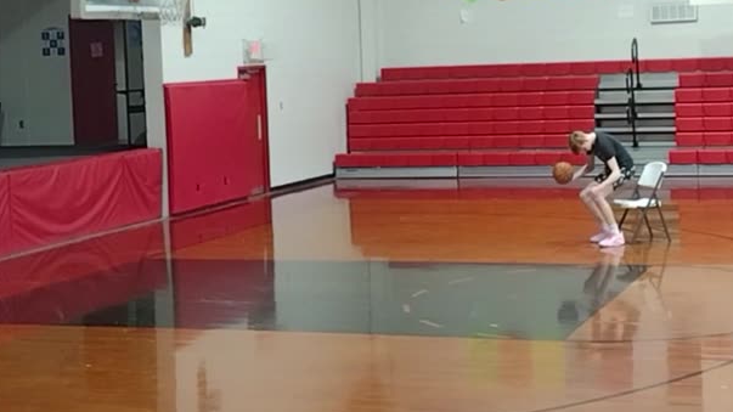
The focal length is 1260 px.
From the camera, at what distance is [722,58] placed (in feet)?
66.7

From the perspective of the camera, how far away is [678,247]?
11.9 meters

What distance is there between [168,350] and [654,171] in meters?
5.84

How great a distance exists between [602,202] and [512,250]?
3.29 feet

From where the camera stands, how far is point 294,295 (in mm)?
10378

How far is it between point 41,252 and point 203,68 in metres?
4.22

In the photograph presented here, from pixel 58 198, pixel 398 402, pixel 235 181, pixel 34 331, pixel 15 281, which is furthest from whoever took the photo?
pixel 235 181

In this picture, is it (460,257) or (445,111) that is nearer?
(460,257)

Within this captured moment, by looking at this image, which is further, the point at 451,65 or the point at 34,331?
the point at 451,65

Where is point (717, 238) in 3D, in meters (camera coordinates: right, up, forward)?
(3.47, -0.33, 12.34)

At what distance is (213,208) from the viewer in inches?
672

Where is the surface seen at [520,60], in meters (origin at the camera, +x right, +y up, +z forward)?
(2.68, 2.52, 21.63)

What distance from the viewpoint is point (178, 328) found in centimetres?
931

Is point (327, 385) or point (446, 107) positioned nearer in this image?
point (327, 385)

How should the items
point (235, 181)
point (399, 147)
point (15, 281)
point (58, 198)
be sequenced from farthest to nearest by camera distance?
point (399, 147), point (235, 181), point (58, 198), point (15, 281)

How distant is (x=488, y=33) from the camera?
21.7 metres

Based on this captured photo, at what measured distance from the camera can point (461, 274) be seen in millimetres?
11009

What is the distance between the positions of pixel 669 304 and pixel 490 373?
2.29 meters

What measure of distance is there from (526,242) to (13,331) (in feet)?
17.5

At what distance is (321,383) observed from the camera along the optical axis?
295 inches

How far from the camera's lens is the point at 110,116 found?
21.0 meters

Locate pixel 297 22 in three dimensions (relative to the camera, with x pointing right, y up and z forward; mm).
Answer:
(-1075, 2853, 19535)

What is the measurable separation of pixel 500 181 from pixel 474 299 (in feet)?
31.2
